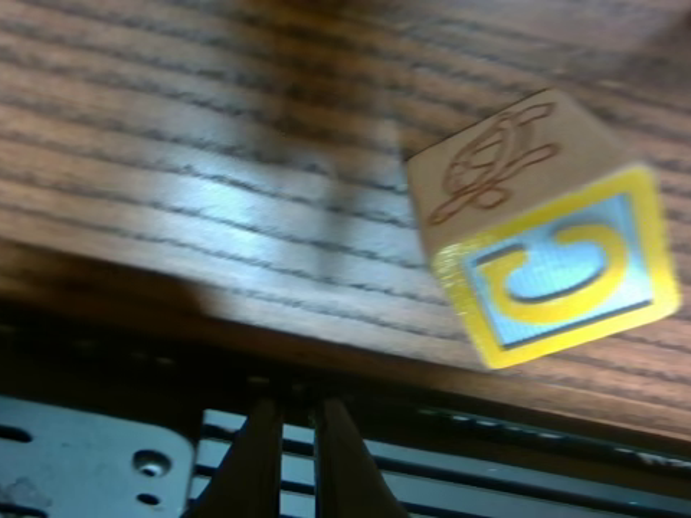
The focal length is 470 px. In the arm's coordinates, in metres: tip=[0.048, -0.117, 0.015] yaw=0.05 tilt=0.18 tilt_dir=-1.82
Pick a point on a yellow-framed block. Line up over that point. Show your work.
Yellow-framed block: at (546, 229)
Spot straight below the gripper: (296, 327)
Error right in the picture ≈ 0.034 m
Error up in the picture ≈ 0.051 m
Picture right, in the arm's axes = (cos(yaw), sin(yaw)) = (cos(0.05), sin(0.05)) = (0.999, 0.050)
Picture up, in the arm's axes = (-sin(yaw), cos(yaw)) = (-0.050, 0.999)
Move = error right · picture right + error up · picture up = 0.034 · (0.999, 0.050) + 0.051 · (-0.050, 0.999) = (0.031, 0.053) m
New position = tip + move = (0.048, -0.117) + (0.031, 0.053) = (0.079, -0.064) m
Length of the move = √(0.031² + 0.053²) = 0.061 m
Already lined up (within 0.02 m)? 0.061 ≥ 0.02, so no
